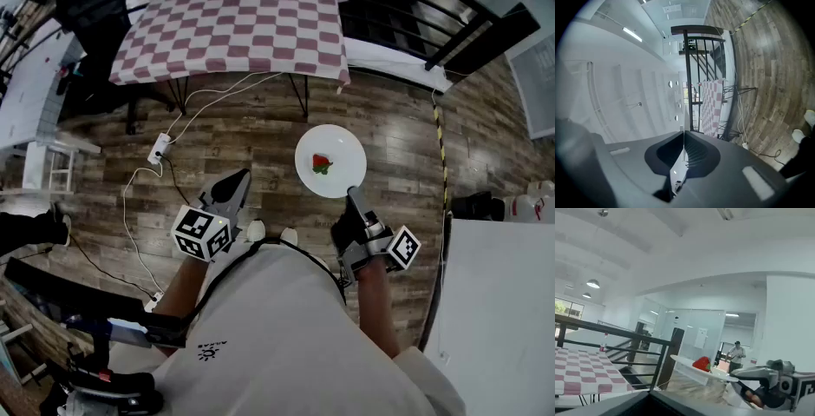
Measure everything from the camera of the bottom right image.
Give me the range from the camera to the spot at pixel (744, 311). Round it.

Close to 364 centimetres.

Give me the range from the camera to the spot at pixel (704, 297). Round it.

Close to 459 centimetres.

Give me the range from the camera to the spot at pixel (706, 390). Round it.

Close to 291 centimetres.

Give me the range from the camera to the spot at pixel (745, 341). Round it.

Close to 520 centimetres.

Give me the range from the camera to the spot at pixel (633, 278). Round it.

Close to 394 centimetres.

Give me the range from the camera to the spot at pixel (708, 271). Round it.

Close to 211 centimetres.

